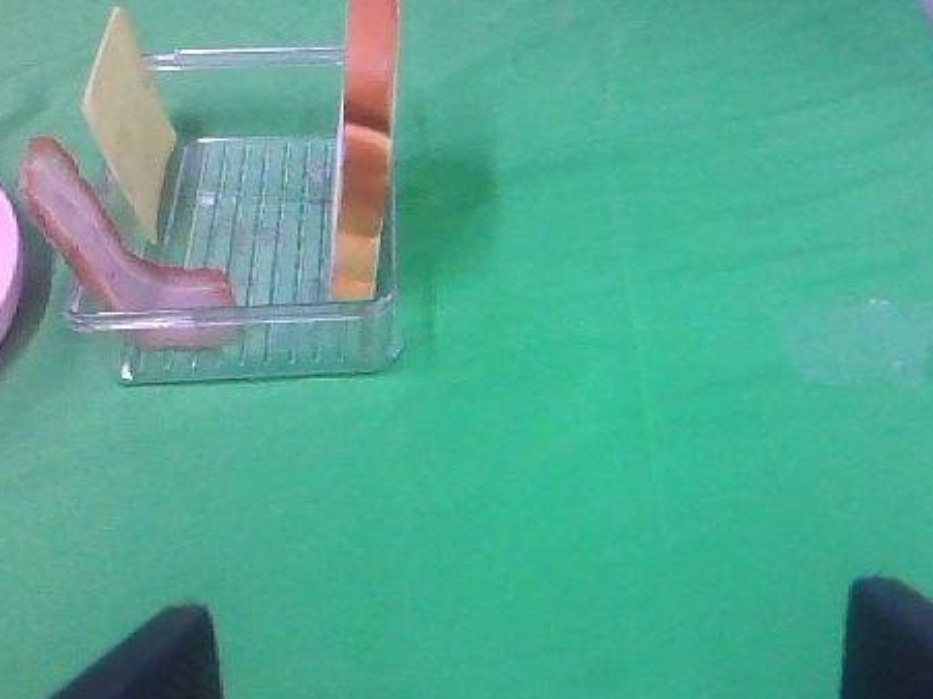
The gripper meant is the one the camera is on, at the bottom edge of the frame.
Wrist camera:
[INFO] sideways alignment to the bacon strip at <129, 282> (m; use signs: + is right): -0.160
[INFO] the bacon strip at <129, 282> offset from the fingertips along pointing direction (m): 0.338
